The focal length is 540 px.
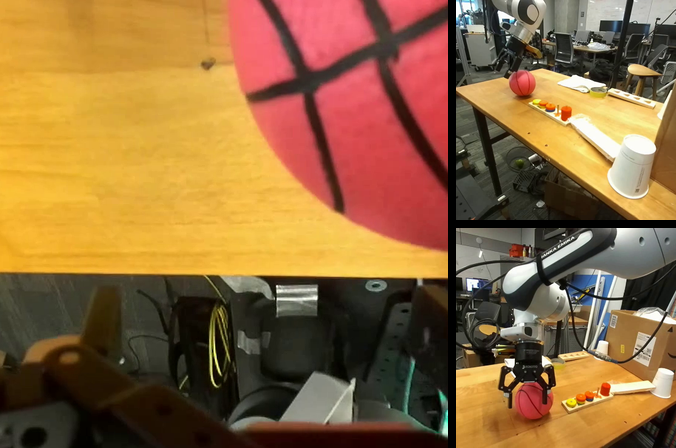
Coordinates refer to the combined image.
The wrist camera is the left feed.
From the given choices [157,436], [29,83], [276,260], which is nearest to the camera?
[157,436]

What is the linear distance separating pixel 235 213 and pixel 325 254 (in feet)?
0.19

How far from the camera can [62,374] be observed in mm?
107

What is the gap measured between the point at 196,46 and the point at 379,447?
160 millimetres

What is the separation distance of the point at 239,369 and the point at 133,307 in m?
1.39

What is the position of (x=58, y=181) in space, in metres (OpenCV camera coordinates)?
(-0.084, -0.022, 0.268)

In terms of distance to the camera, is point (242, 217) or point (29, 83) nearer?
point (29, 83)

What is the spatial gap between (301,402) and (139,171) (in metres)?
0.30

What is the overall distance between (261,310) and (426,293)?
1.311ft

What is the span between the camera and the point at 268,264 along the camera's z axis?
314 mm

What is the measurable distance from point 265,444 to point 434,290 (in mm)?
85

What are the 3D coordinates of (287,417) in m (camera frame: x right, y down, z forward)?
(0.053, 0.165, 0.470)

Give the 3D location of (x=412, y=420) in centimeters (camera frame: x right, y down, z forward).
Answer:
(17.5, 18.5, 53.2)

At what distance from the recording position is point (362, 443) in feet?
0.31

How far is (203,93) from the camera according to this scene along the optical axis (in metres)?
0.23

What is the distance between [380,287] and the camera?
20.36 inches

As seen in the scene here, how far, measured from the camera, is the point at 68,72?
219 millimetres

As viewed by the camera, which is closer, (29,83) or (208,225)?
(29,83)

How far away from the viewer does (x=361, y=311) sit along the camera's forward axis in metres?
0.55

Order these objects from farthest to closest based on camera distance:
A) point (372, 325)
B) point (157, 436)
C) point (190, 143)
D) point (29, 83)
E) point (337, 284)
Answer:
point (372, 325)
point (337, 284)
point (190, 143)
point (29, 83)
point (157, 436)

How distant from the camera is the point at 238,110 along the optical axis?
0.23 m

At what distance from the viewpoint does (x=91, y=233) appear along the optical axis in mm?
299
